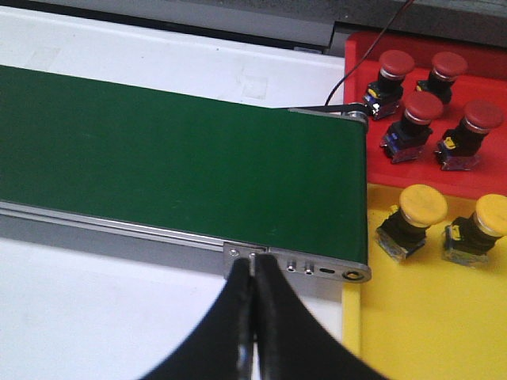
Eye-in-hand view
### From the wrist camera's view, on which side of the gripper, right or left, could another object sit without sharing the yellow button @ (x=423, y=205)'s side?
left

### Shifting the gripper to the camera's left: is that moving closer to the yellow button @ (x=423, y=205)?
no

